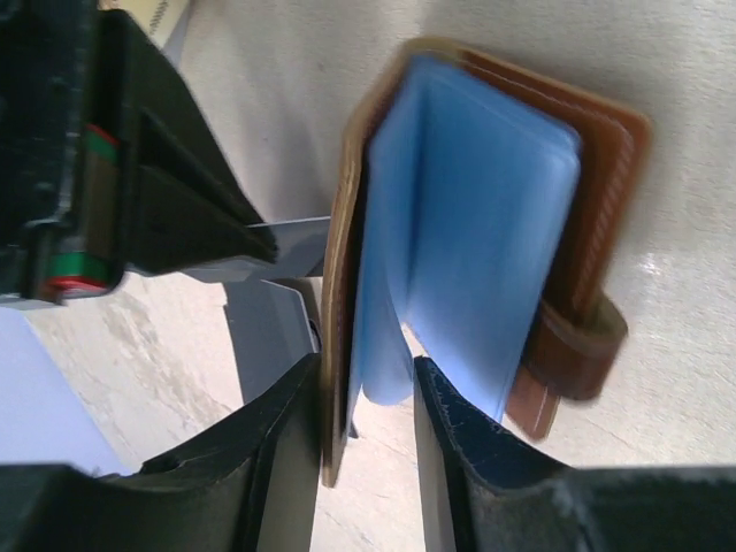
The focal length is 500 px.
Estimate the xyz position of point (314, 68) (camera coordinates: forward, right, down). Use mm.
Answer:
(166, -18, -69)

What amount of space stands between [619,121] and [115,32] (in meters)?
0.105

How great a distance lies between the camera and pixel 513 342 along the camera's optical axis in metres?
0.131

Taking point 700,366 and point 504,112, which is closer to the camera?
point 504,112

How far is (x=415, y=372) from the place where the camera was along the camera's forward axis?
12.6 centimetres

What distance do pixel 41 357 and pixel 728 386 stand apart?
682 millimetres

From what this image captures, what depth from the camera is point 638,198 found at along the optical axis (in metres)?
0.128

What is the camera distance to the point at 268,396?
0.346ft

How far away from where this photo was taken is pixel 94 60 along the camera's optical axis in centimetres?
9.4

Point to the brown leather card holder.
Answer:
[487, 196]

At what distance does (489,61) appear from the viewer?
12.6 cm

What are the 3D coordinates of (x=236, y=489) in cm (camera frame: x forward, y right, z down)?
(6.5, -1.7, 2.8)

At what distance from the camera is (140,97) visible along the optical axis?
106 mm

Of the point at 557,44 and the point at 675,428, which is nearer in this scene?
the point at 557,44

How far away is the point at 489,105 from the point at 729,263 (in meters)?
0.077

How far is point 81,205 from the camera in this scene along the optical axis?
88 mm

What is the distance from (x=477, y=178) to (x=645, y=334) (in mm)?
78
